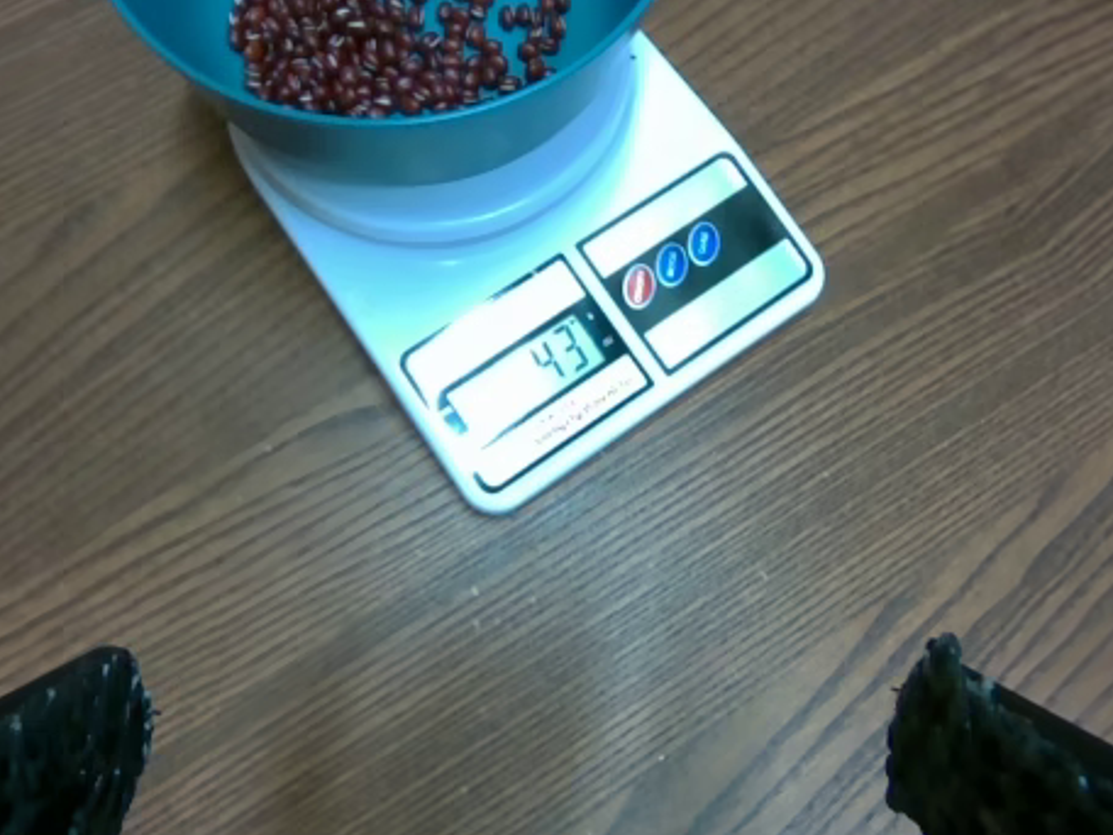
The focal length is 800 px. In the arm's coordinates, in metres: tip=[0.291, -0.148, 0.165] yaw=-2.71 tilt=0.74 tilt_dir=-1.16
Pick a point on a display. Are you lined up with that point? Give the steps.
Display: pixel (545, 365)
Spot straight below the gripper: (521, 663)
Offset right in the picture ≈ 0.007 m
Offset up in the picture ≈ 0.096 m
Picture right, in the arm's axes = (cos(yaw), sin(yaw)) = (cos(-2.71), sin(-2.71)) = (-0.908, -0.418)
Picture up, in the arm's axes = (-sin(yaw), cos(yaw)) = (0.418, -0.908)
Move = offset right × picture right + offset up × picture up = 0.007 × (-0.908, -0.418) + 0.096 × (0.418, -0.908) = (0.034, -0.090) m
Target = tip + move = (0.291, -0.148) + (0.034, -0.090) = (0.325, -0.238) m
Distance to move = √(0.034² + (-0.090)²) = 0.096 m
Lined up (within 0.02 m)? 0.096 ≥ 0.02, so no
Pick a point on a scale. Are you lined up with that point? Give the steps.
Scale: pixel (550, 286)
Spot straight below the gripper: (521, 663)
Offset right in the picture ≈ 0.008 m
Offset up in the picture ≈ 0.123 m
Picture right, in the arm's axes = (cos(yaw), sin(yaw)) = (cos(-2.71), sin(-2.71)) = (-0.908, -0.418)
Picture up, in the arm's axes = (-sin(yaw), cos(yaw)) = (0.418, -0.908)
Move = offset right × picture right + offset up × picture up = 0.008 × (-0.908, -0.418) + 0.123 × (0.418, -0.908) = (0.044, -0.115) m
Target = tip + move = (0.291, -0.148) + (0.044, -0.115) = (0.335, -0.263) m
Distance to move = √(0.044² + (-0.115)²) = 0.123 m
Lined up (within 0.02 m)? 0.123 ≥ 0.02, so no
